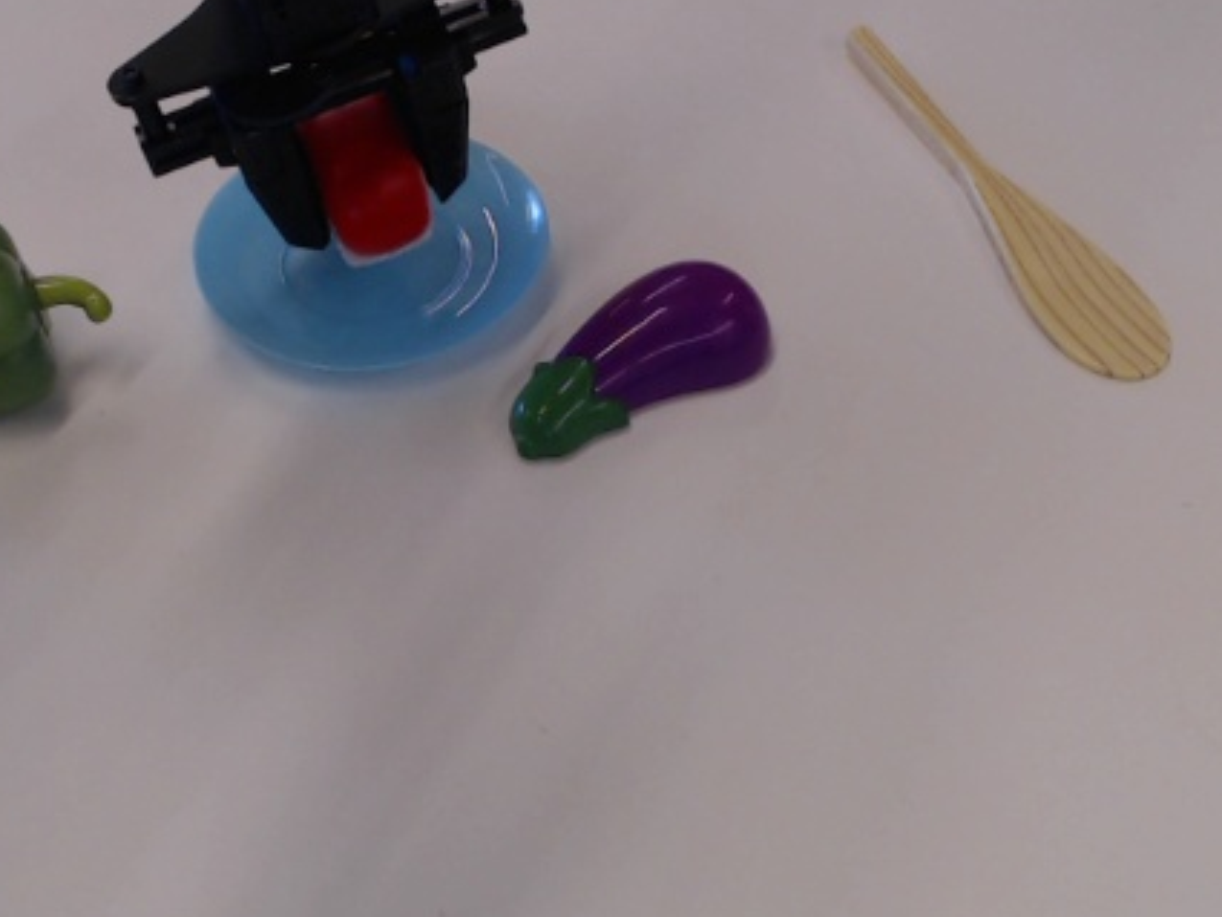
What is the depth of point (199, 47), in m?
0.423
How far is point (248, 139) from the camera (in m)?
0.427
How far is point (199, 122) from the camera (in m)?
0.434
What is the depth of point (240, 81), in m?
0.430
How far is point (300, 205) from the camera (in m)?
0.451
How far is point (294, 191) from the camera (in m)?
0.446
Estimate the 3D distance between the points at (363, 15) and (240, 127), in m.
0.041
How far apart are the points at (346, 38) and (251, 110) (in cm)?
3.1
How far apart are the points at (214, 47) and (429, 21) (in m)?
0.053
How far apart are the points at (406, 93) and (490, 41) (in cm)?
2.8
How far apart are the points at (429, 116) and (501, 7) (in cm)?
3.3
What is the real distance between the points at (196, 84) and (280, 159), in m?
0.030
